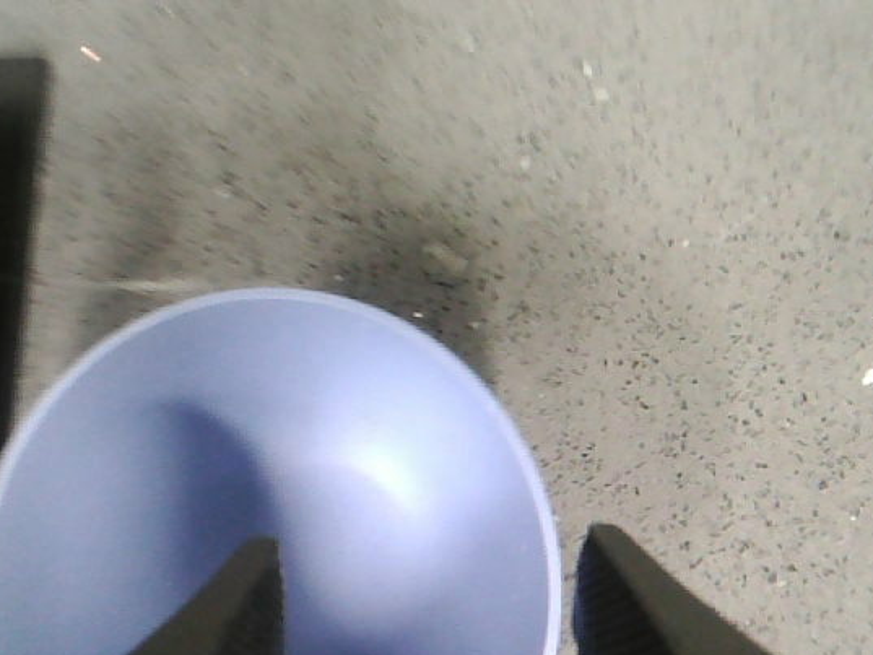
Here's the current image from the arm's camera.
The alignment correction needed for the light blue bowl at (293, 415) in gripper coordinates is 0.044 meters to the left and 0.030 meters down.
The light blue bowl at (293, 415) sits 0.144 meters from the gripper's fingertips.
